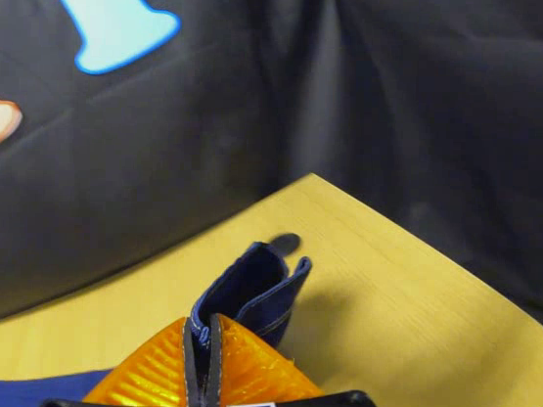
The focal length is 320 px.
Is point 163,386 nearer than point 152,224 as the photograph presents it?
Yes

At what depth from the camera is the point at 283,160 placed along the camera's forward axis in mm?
557

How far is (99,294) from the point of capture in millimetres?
446

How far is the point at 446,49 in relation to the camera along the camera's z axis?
44.0 cm

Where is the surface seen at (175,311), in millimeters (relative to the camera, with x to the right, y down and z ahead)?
(-120, 165, 378)

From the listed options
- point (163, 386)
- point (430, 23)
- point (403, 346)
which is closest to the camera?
point (163, 386)

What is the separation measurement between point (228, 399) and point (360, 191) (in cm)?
62.9

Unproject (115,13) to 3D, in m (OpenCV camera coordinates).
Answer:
(-0.208, -0.314, 0.331)

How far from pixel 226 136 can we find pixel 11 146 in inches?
13.25

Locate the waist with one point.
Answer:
[253,291]

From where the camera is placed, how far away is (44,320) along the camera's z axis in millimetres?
410

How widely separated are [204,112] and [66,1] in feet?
0.992

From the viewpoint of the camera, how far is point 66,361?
320 mm

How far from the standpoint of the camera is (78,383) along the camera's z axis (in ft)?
0.858

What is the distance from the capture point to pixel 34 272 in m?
0.420

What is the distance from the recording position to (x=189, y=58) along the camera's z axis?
40.2 cm

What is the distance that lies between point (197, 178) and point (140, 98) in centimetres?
16.9

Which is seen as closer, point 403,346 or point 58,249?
point 403,346
